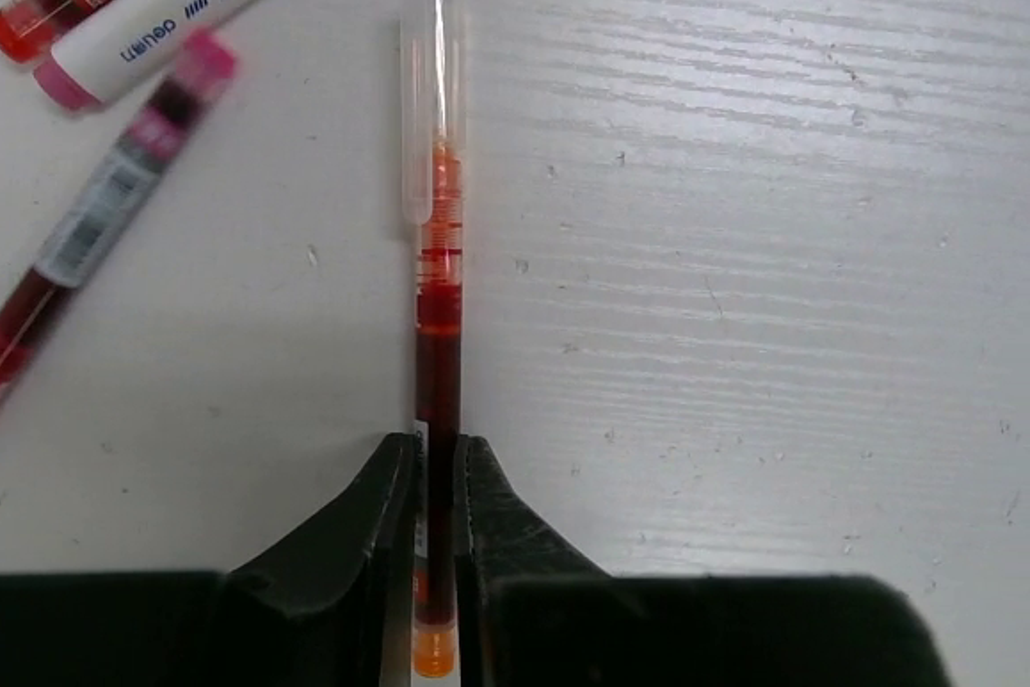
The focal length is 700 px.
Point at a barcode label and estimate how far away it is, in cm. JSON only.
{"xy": [118, 185], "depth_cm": 14.1}
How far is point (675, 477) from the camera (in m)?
0.150
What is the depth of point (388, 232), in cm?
14.3
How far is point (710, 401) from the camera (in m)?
0.147
